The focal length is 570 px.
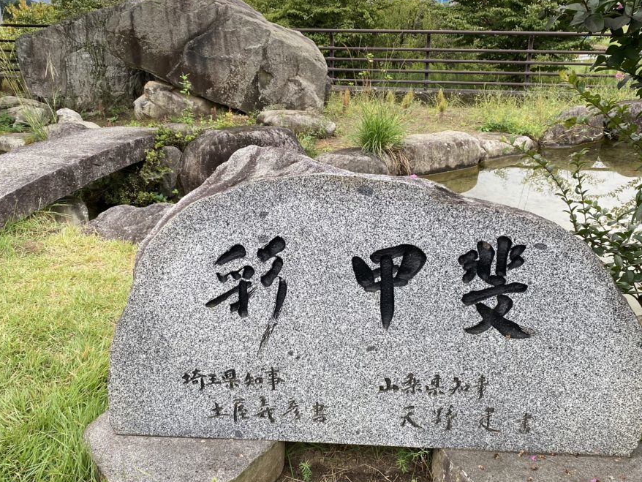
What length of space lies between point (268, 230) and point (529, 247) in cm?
80

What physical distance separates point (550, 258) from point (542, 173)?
537 centimetres

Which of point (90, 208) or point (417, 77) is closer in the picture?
point (90, 208)

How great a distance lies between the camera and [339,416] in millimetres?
2012

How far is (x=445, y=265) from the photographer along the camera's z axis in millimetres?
1789

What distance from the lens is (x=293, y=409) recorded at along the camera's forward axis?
201 cm

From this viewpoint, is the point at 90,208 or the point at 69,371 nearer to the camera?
the point at 69,371

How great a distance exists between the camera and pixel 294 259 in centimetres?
182

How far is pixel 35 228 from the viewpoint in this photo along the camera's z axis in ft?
14.0

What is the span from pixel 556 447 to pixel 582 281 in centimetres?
62

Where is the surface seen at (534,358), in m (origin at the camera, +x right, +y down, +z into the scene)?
(0.70, 0.38, 1.87)

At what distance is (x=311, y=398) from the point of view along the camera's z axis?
199 centimetres

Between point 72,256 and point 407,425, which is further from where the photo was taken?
point 72,256

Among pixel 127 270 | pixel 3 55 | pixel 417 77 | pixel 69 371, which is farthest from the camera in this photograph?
pixel 417 77

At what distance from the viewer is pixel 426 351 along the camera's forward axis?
6.22 ft

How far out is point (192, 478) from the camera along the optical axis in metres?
1.86

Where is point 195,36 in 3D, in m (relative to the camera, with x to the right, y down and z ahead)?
(-1.70, -2.76, 7.84)

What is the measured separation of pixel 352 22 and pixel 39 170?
9.90 metres

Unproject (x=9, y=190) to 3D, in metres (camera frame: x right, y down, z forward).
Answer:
(-2.28, -0.37, 4.20)

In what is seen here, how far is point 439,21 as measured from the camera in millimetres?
13355

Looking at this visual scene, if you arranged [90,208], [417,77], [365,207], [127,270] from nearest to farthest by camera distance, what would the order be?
[365,207] → [127,270] → [90,208] → [417,77]

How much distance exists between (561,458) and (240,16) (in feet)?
23.6

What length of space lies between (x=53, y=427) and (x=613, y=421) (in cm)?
201
